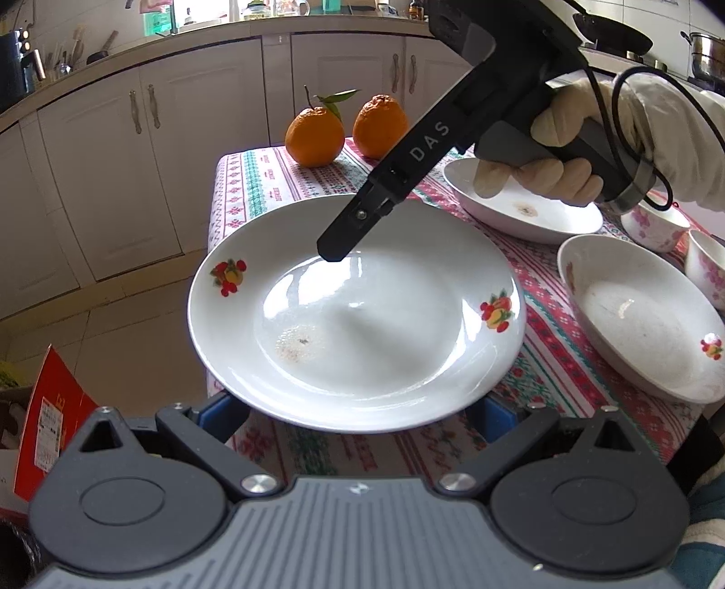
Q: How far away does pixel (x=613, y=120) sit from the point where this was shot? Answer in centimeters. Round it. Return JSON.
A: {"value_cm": 14}
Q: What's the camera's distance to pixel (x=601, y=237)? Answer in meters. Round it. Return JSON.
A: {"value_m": 0.24}
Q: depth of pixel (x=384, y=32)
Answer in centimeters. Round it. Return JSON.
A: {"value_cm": 83}
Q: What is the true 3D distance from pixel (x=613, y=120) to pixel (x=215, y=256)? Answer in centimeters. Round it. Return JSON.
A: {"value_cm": 26}
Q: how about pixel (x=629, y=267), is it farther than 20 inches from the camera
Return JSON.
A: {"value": false}
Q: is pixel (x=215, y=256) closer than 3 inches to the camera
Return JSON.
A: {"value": false}
